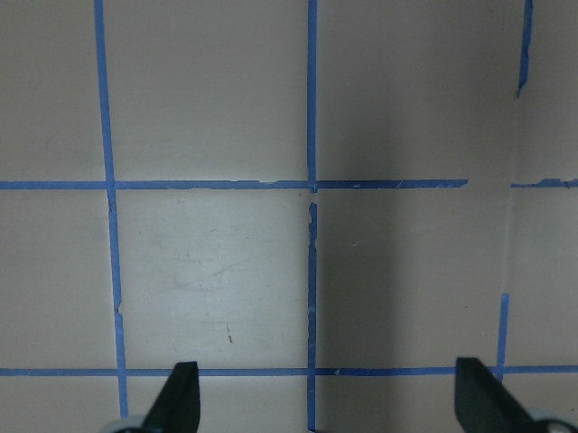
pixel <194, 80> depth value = 0.476 meters.
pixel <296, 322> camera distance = 0.527 meters.
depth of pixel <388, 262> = 0.515 meters.
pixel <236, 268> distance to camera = 0.515 meters.
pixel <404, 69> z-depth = 0.476 meters.
